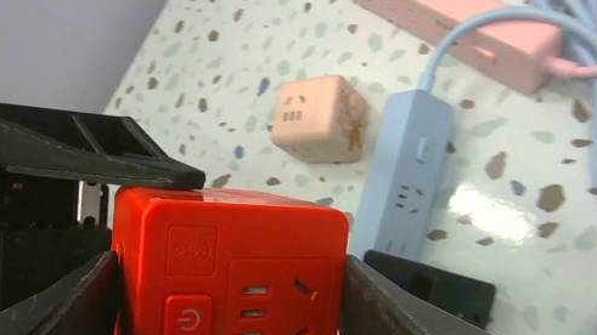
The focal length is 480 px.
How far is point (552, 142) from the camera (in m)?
0.313
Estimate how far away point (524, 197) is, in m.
0.315
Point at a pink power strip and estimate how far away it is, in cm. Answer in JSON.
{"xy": [426, 4], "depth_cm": 34.5}
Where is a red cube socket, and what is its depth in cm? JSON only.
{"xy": [229, 323], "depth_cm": 12.4}
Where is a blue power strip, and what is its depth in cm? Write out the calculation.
Position in the image: (410, 152)
Opposite edges: (369, 169), (436, 187)
Size in pixels = √((436 - 369)² + (187 - 169)²) = 69 px
Physical size ≈ 4.9 cm
Distance = focal length · physical size / size in pixels = 480 · 4.9 / 69 = 34.1 cm
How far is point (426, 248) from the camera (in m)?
0.346
